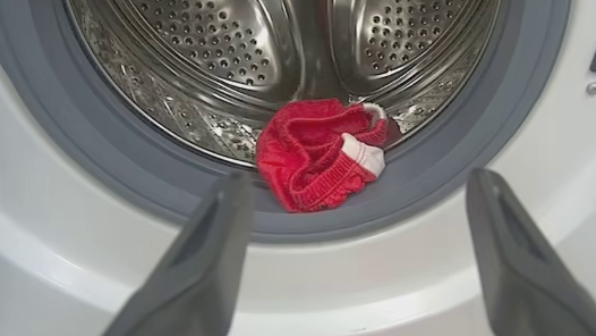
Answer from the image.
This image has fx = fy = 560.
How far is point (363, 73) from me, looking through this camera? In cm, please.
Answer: 70 centimetres.
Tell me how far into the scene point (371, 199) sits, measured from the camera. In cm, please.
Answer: 39 centimetres.
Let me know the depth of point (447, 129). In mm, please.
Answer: 392 millimetres.
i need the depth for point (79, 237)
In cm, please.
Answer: 41 centimetres.
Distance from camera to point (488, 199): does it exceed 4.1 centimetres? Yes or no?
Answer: Yes.
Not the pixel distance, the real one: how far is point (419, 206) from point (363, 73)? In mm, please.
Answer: 352 millimetres.
